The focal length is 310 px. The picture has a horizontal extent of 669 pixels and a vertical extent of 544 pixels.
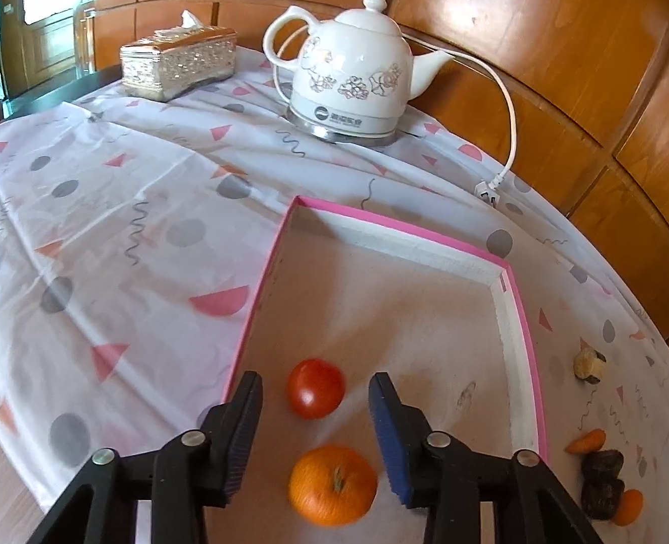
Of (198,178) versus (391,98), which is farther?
(391,98)

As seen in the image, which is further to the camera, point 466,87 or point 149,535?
point 466,87

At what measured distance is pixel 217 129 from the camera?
1.040 ft

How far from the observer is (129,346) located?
148mm

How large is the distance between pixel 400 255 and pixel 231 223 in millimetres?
136

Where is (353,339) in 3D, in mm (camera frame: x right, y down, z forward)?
(12, 42, 188)

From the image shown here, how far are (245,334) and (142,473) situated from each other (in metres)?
0.090

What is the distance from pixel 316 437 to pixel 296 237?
0.456 feet

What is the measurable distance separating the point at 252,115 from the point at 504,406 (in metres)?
0.418

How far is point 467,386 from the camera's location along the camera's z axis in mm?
186

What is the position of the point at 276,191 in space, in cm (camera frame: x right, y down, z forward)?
(-5.0, -7.2, 26.3)

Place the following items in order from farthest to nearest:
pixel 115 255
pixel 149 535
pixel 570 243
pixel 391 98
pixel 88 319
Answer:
pixel 570 243
pixel 391 98
pixel 115 255
pixel 88 319
pixel 149 535

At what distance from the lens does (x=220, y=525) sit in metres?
0.102

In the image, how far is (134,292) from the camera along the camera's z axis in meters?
0.171

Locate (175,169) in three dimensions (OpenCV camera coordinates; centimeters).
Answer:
(-14.7, -10.0, 25.5)

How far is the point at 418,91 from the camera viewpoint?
339 mm

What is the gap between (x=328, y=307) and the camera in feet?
0.650

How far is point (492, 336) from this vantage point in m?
0.219

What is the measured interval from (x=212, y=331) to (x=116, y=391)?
0.225 ft

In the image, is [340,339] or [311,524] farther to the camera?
[340,339]

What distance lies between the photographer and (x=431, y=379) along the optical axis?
0.183 metres

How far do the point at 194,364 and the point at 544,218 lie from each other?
47.6cm

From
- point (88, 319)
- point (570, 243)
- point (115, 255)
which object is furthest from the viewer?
point (570, 243)
